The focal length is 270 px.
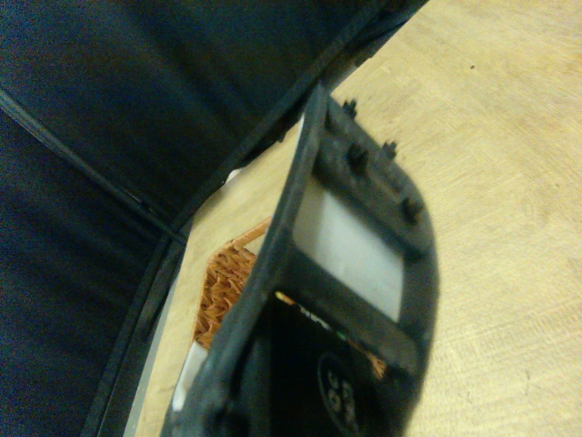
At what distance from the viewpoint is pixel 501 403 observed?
0.168 metres

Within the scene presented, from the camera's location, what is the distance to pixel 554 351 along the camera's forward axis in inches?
6.42
